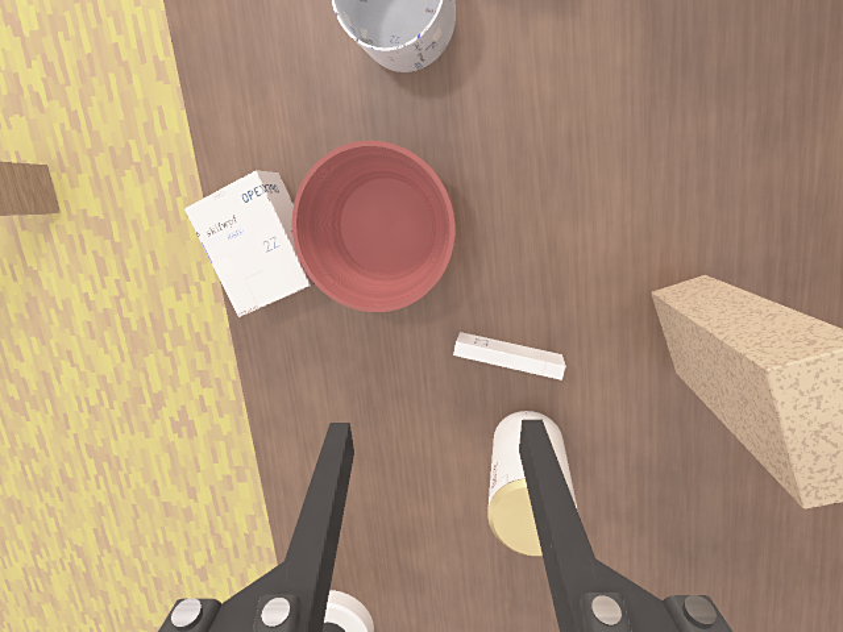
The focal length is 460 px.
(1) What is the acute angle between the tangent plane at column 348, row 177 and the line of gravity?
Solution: Roughly 30 deg.
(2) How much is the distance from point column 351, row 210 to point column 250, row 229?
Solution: Roughly 9.0 cm.
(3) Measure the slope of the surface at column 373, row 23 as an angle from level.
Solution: Roughly 0 deg.
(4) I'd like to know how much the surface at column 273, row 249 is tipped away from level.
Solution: Roughly 0 deg.
